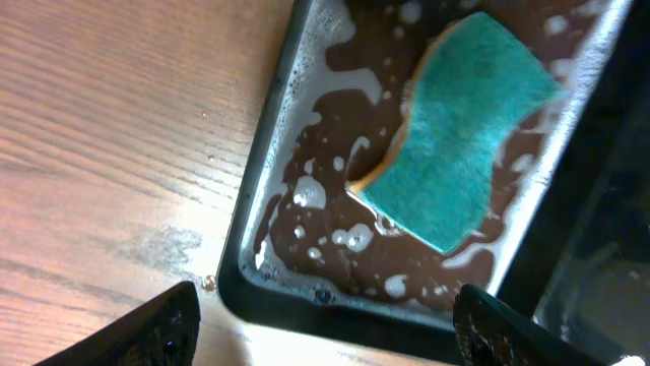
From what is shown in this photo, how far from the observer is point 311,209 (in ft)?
0.66

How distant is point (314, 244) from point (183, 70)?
5.01 inches

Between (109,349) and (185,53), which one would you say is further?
(185,53)

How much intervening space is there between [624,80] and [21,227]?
0.36 meters

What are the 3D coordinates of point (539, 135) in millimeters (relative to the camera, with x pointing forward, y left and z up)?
(205, -133, 30)

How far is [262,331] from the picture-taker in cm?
22.4

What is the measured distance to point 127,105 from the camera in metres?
0.19

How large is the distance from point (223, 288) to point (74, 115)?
12.9cm

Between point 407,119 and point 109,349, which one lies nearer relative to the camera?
point 109,349

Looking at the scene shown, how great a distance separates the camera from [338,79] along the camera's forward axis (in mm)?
188

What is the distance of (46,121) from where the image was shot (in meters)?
0.18

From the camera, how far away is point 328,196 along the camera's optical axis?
20.1cm

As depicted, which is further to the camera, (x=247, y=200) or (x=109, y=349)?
(x=247, y=200)

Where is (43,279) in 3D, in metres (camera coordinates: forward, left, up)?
(0.201, 0.176, -0.059)

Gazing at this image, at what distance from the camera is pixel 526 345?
6.3 centimetres

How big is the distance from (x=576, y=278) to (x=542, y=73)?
11.4 cm

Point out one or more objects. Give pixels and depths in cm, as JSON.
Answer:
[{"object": "sponge", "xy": [457, 128], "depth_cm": 17.8}]

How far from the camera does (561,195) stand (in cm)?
19.8
